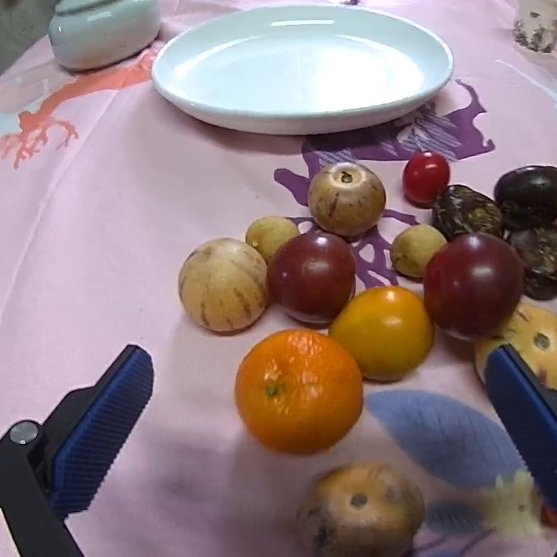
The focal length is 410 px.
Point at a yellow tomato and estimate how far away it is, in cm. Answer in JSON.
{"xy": [385, 329], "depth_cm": 14.9}
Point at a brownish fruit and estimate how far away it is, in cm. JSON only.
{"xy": [345, 197], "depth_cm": 20.0}
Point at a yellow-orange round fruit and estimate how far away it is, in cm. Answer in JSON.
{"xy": [297, 391], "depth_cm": 12.3}
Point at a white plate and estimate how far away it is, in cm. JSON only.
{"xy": [308, 68], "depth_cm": 35.0}
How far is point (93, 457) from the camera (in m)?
0.07
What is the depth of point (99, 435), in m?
0.07
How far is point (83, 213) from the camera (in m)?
0.23
